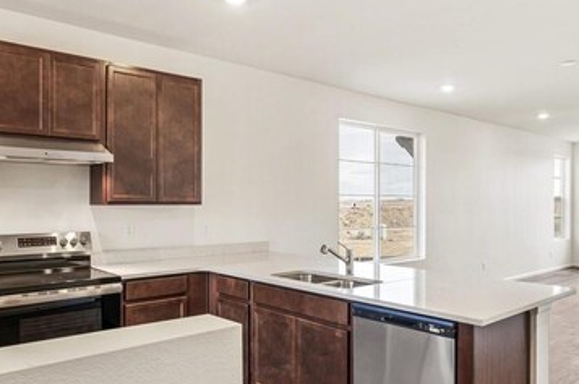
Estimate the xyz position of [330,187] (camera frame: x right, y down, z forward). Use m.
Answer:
(0.44, -0.05, 5.48)

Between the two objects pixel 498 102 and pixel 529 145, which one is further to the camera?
pixel 529 145

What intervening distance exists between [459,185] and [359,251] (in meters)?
2.26

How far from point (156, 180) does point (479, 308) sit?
2.55 metres

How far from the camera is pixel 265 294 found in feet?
11.1

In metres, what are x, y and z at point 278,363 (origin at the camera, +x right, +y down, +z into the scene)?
(-0.08, 1.15, 3.31)

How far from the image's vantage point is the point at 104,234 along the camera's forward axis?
3862mm

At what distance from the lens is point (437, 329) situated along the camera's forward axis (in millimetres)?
2392

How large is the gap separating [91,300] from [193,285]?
2.61 feet

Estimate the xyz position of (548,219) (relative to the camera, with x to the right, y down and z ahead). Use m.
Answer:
(4.93, 0.53, 9.50)

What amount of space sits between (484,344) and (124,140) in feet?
9.09

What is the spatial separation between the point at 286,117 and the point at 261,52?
92 cm

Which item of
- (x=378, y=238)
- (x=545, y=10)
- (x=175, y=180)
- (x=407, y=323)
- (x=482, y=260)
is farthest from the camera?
(x=482, y=260)

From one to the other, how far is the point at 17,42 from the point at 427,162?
504cm

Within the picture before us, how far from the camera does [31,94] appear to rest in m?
3.24

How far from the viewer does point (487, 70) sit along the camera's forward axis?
4802mm

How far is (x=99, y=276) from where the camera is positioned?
325cm

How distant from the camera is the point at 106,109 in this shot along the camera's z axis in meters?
3.60

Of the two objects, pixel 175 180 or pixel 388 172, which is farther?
pixel 388 172

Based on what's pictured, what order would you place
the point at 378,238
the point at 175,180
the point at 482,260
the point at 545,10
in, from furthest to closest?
the point at 482,260
the point at 378,238
the point at 175,180
the point at 545,10

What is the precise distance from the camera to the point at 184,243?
432 cm

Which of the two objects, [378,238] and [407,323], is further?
[378,238]

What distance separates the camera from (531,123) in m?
8.06
